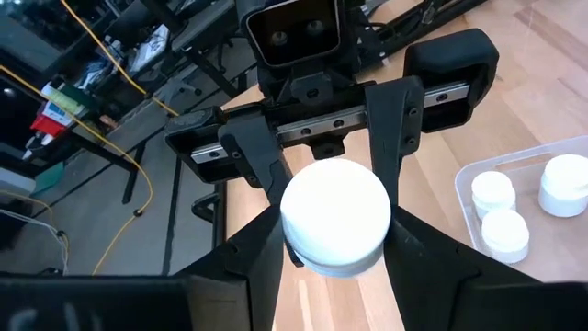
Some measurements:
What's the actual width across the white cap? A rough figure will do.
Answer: 0.03 meters
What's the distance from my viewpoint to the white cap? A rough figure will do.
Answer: 0.09 meters
